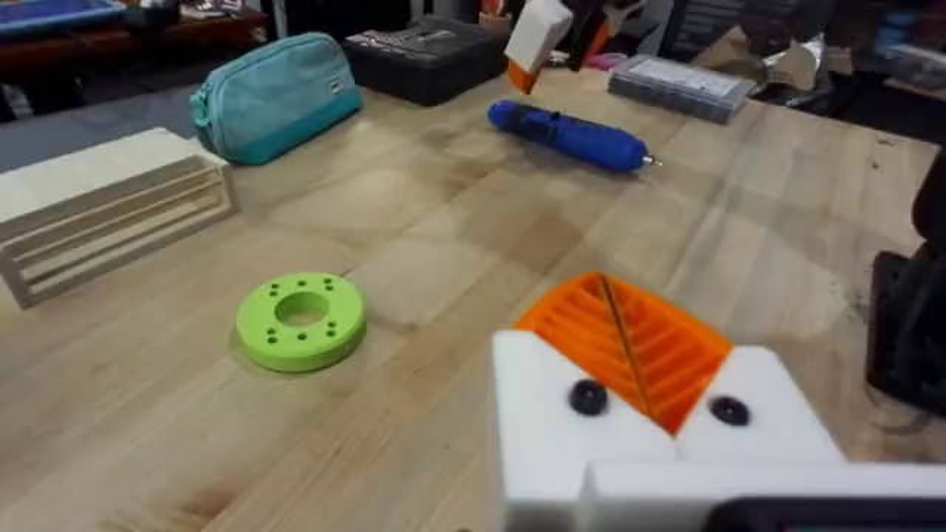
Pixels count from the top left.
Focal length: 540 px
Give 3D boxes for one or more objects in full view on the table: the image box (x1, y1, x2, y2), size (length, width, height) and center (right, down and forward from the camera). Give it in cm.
1. green plastic ring: [236, 273, 367, 372]; [8.3, 8.3, 2.0]; [-12.2, 4.2, 38.4] cm

